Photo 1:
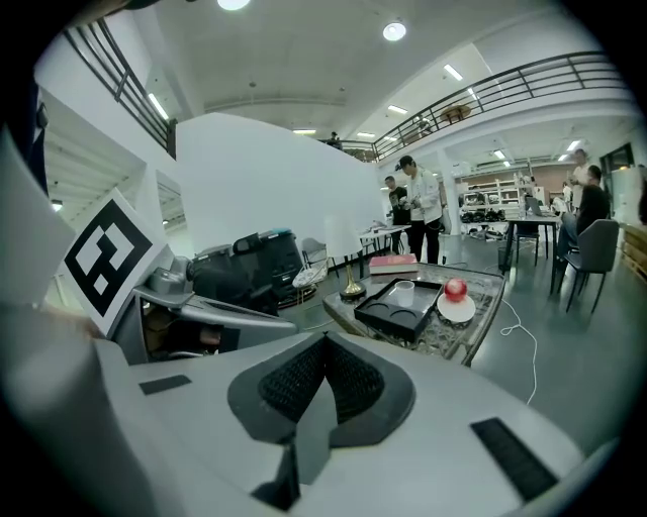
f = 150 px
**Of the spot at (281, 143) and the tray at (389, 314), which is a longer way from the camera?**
the spot at (281, 143)

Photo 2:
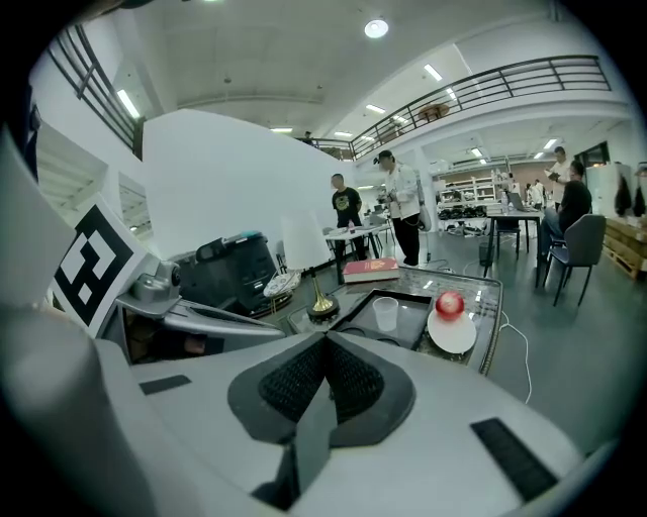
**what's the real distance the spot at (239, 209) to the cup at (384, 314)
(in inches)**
95.3 in

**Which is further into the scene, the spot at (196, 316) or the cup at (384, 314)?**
the cup at (384, 314)

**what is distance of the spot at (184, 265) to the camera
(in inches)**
52.3 in

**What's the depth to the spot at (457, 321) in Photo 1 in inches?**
13.2 in

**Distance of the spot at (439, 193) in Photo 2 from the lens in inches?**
133.7 in

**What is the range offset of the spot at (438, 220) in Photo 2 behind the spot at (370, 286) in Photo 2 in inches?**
111.7 in

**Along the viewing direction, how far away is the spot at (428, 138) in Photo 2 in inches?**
110.2 in

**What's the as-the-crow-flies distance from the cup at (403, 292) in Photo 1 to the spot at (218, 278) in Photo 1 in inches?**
43.0 in

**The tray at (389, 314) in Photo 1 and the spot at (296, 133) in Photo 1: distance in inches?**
132.0 in

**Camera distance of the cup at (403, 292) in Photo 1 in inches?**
19.0 in

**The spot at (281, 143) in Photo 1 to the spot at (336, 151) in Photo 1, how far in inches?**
46.6 in

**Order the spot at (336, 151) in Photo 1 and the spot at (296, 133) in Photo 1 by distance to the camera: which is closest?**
the spot at (296, 133) in Photo 1

